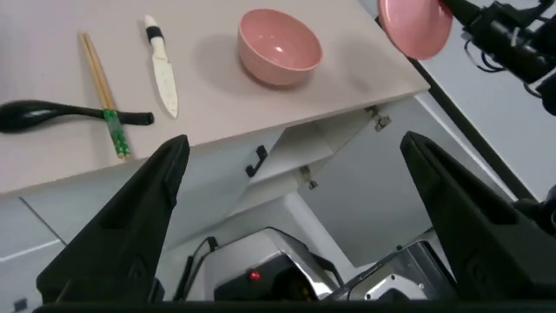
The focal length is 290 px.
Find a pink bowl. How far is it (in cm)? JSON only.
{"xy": [280, 46], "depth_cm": 53.2}
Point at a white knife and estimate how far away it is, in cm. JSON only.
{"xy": [160, 64], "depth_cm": 42.8}
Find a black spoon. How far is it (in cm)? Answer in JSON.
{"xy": [62, 110], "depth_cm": 32.4}
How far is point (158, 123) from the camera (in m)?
0.387
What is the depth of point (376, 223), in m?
0.961
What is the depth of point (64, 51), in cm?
39.1
